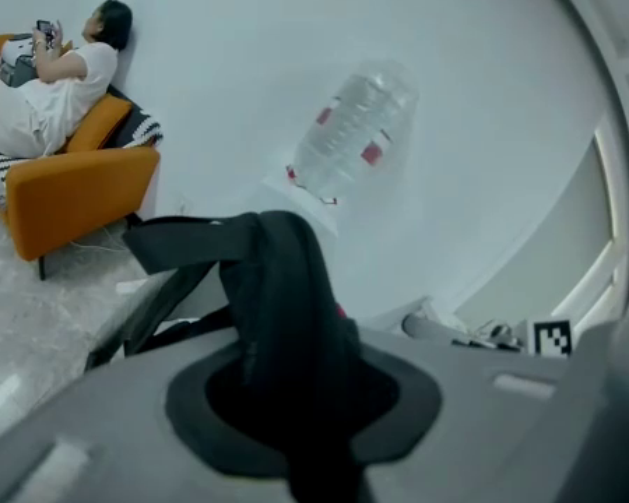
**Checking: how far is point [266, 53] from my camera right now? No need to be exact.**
Approximately 59 cm.

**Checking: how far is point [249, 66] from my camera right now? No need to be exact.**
Approximately 61 cm.

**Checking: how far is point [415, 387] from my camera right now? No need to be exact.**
Approximately 8 cm.

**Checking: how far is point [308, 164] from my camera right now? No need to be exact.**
Approximately 61 cm.

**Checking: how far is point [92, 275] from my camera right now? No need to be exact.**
Approximately 66 cm.

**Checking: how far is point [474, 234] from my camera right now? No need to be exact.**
Approximately 94 cm.

